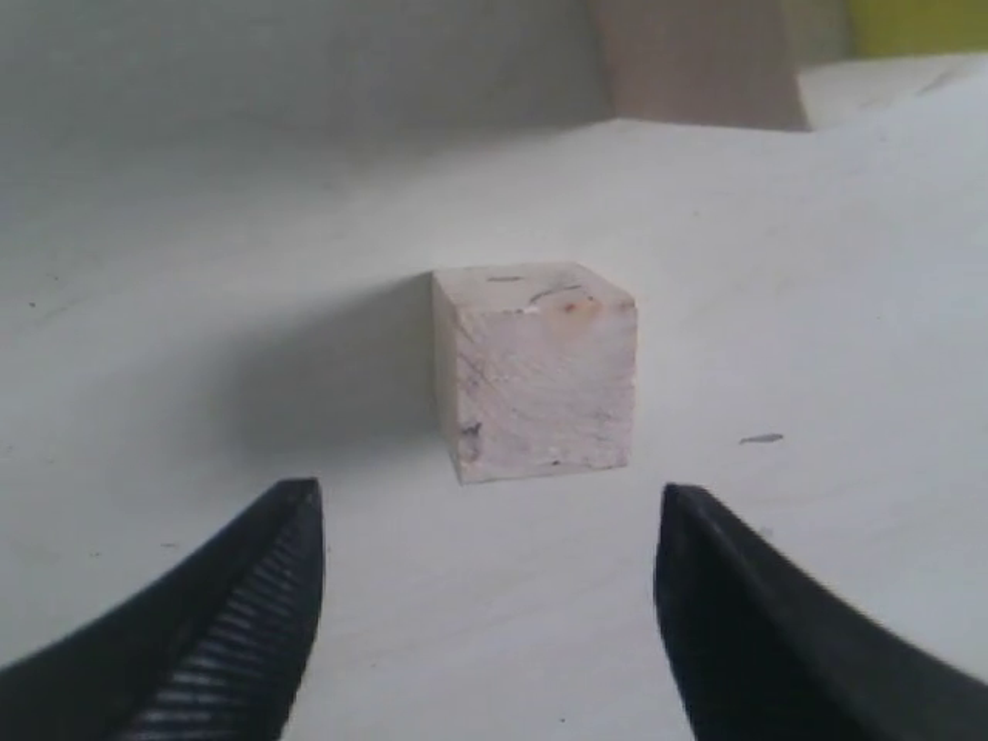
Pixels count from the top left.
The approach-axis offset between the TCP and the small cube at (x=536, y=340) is 47 mm.
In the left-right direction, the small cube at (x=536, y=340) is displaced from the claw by 8 mm right.
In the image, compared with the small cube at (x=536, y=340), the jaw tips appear lower.
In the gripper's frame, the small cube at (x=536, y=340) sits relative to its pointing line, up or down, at 15 mm up.
